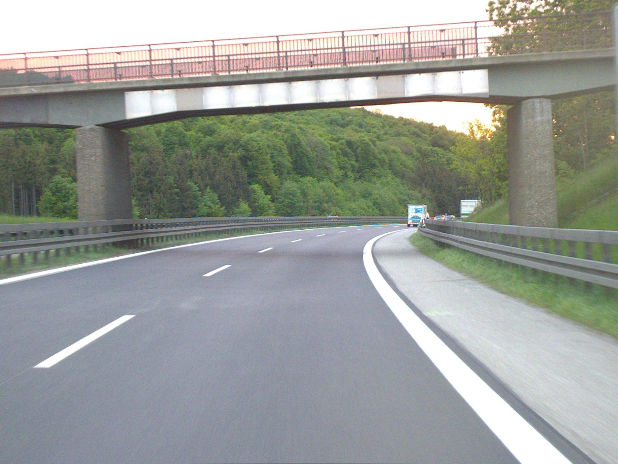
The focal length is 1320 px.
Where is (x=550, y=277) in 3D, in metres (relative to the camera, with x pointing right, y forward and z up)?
(4.56, 25.03, -0.84)

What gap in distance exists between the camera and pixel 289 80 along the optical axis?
45679mm

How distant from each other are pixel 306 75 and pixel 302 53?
857 millimetres

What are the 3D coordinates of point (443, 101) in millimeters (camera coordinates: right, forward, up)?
(5006, 49401, 4812)

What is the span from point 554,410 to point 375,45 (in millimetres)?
35443

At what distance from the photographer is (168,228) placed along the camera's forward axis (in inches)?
2225

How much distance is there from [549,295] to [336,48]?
24.6 meters

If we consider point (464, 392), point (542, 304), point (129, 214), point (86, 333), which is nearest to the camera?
point (464, 392)

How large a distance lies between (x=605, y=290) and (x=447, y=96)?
80.5 ft

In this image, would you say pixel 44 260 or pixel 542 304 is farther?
pixel 44 260

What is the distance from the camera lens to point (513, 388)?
11546 millimetres

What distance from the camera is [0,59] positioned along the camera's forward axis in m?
46.7

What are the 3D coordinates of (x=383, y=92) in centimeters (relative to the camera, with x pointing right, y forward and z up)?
(255, 4528, 474)

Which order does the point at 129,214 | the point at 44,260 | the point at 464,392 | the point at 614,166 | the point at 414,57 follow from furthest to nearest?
the point at 614,166 → the point at 129,214 → the point at 414,57 → the point at 44,260 → the point at 464,392

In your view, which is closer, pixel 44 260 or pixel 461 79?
pixel 44 260

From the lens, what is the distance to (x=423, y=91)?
1774 inches

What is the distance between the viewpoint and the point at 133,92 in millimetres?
46456

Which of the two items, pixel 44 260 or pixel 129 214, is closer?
pixel 44 260

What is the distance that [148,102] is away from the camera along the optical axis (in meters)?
46.4

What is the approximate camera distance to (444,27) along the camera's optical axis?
4452cm

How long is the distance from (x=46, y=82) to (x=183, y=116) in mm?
5381

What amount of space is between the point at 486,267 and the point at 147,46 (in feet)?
62.6

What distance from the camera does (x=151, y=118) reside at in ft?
157
